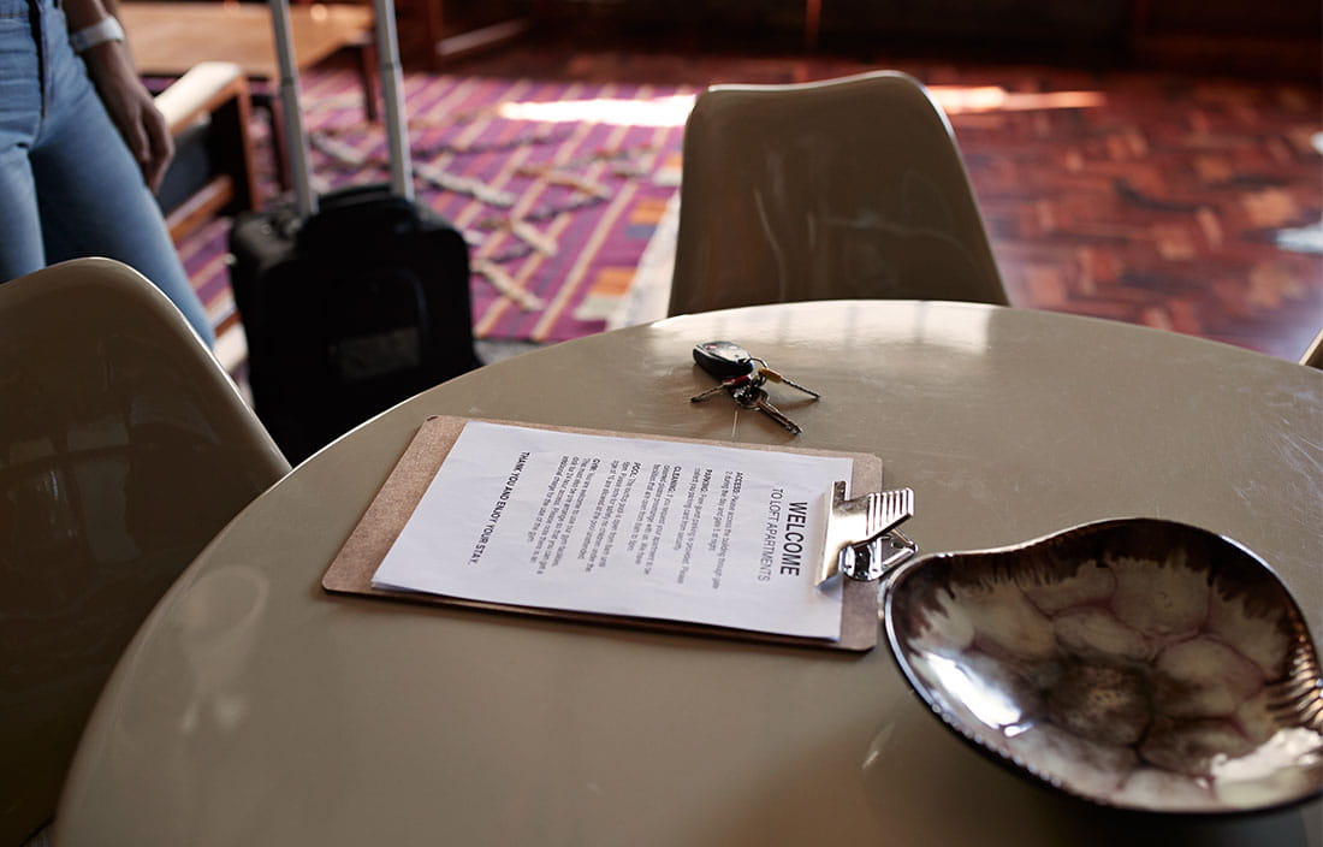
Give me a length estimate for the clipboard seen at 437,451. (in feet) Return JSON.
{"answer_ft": 1.1}
